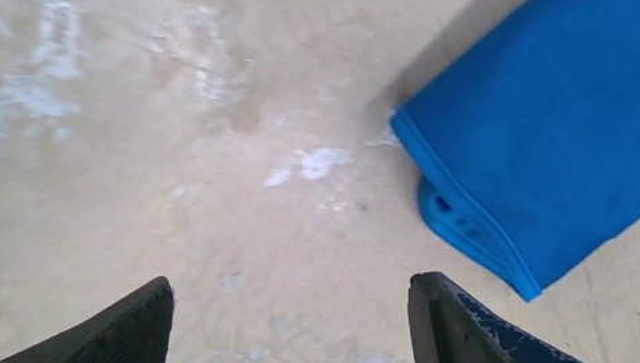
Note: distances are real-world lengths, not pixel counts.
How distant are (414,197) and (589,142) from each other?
75 millimetres

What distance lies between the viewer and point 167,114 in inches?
9.33

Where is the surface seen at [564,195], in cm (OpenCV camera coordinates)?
(9.7, 0.6, 22.8)

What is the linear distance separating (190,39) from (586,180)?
0.16 m

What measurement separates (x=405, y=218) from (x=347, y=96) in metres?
0.06

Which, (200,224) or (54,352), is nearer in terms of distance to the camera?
(54,352)

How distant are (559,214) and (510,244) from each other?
0.02m

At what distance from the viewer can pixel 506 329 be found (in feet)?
0.35

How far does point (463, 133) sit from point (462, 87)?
0.02 meters

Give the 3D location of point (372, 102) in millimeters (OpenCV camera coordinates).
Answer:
(22, -32, 237)

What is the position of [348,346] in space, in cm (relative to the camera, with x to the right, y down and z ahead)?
(1.5, 8.4, 29.8)

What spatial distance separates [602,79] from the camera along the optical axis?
0.680 ft

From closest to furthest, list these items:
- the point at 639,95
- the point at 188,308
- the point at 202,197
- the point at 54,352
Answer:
the point at 54,352 → the point at 639,95 → the point at 202,197 → the point at 188,308

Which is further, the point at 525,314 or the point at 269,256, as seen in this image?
the point at 525,314

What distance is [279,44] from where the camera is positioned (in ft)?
0.74

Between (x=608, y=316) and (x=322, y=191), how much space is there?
0.17 m

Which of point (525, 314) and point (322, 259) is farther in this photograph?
point (525, 314)

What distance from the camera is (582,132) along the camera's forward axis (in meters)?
0.22

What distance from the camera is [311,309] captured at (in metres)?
0.29

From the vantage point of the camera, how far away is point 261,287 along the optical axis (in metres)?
0.28

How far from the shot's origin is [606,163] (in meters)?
0.23

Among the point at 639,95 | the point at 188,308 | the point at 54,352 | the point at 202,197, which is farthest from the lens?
the point at 188,308

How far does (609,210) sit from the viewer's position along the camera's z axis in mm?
237
